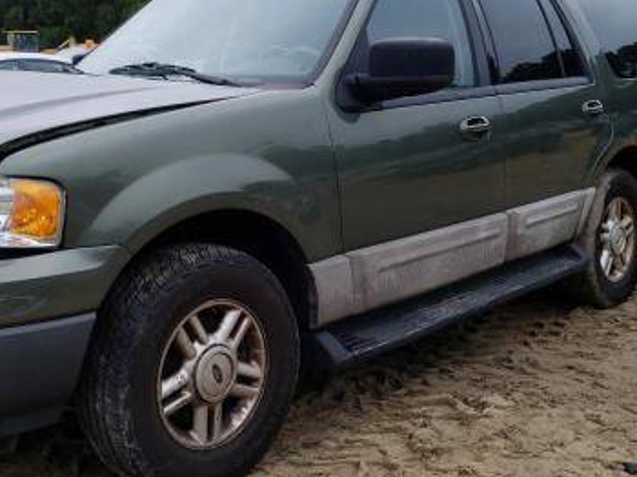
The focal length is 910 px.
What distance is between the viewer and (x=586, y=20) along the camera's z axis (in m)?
5.02

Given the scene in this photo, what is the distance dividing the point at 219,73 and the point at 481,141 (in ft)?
3.93

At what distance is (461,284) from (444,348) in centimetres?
60

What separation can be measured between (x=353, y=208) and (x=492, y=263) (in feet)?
3.55

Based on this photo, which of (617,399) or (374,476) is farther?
(617,399)

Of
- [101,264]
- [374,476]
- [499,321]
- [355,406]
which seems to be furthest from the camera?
[499,321]

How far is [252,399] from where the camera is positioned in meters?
3.07

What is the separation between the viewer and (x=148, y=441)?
2.74 metres

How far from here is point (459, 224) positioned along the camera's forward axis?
390cm

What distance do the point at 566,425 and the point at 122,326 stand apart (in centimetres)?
191

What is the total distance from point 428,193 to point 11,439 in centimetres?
186

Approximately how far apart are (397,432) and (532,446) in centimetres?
49

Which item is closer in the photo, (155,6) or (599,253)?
(155,6)

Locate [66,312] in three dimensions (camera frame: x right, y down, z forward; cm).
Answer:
(-71, 21, 252)

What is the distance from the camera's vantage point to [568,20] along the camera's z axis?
4858 millimetres

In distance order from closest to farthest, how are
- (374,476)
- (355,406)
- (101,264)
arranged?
(101,264), (374,476), (355,406)

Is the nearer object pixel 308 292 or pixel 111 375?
pixel 111 375

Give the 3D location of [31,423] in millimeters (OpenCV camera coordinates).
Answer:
(-825, 531, 2586)

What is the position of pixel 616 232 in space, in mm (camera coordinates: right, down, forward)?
(1690, -41, 5291)

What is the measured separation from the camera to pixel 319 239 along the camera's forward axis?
127 inches

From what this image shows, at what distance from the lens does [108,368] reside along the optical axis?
2653 mm

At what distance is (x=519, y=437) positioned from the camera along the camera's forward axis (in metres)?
3.52

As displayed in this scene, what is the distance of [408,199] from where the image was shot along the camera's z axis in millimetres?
3587
